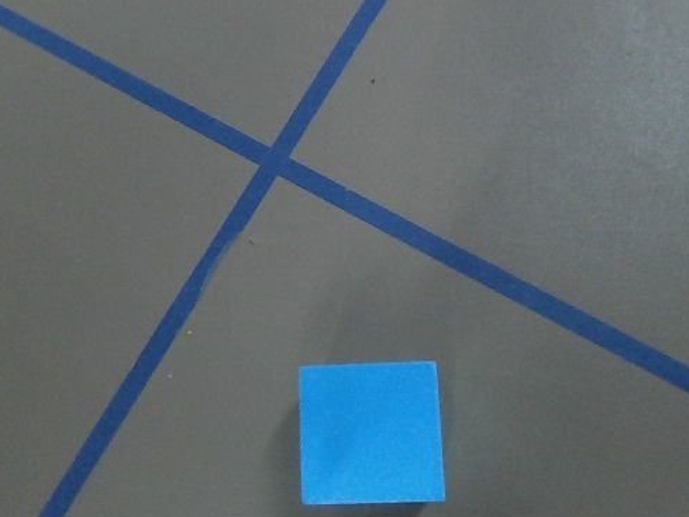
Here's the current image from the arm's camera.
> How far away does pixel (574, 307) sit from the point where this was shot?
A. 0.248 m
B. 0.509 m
A. 0.248 m
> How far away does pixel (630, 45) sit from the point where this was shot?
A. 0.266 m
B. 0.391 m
A. 0.266 m
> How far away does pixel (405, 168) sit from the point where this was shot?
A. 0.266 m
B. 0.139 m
A. 0.266 m
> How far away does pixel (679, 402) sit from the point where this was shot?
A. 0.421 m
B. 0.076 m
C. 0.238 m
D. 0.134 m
C. 0.238 m
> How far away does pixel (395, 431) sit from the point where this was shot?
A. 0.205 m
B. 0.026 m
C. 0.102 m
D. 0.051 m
A. 0.205 m
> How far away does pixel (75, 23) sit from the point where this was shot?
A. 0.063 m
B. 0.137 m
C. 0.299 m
C. 0.299 m
